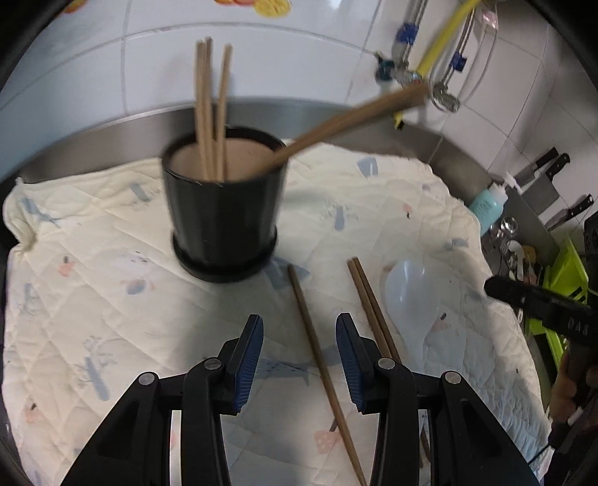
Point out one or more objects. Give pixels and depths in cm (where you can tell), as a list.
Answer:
- white spoon [411, 295]: 24.9 cm
- single chopstick [318, 355]: 18.7 cm
- black holder [224, 209]: 14.7 cm
- green rack [561, 277]
- quilted cloth [93, 299]

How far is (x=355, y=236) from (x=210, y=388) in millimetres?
255

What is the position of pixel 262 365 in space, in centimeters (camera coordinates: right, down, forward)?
(-3.0, 8.7, 17.4)

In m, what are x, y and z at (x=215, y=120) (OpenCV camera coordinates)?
(-0.079, -0.130, 0.178)

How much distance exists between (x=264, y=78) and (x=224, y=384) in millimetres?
332

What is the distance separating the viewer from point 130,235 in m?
0.21

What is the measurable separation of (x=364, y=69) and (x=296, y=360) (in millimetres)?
414

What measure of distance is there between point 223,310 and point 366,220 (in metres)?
0.22

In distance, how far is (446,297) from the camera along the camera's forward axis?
0.26 metres

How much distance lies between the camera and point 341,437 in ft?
0.48

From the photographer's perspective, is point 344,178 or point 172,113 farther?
point 344,178

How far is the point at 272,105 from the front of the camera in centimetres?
25.4

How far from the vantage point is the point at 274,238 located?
0.790 feet

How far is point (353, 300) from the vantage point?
0.755 feet

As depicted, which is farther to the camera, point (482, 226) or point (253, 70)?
point (482, 226)

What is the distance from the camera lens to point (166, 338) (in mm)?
166

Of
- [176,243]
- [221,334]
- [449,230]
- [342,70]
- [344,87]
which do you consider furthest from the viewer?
[449,230]

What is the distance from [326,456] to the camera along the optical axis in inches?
5.28
